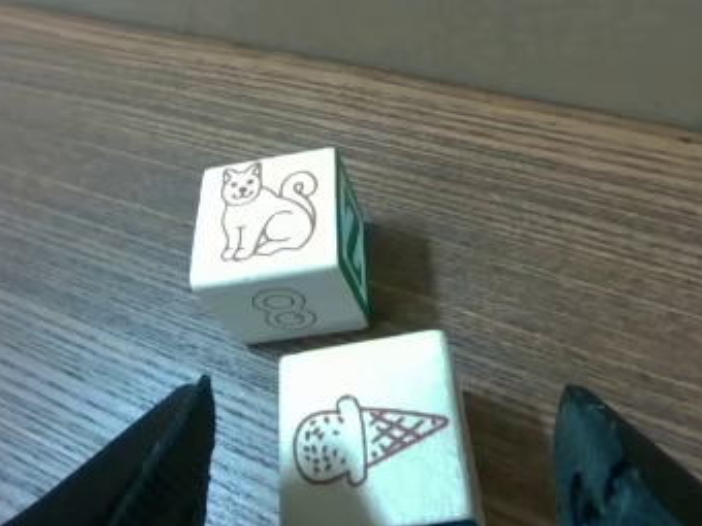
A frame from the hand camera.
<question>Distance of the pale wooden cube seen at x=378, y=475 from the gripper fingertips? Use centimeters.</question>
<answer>1.3cm.</answer>
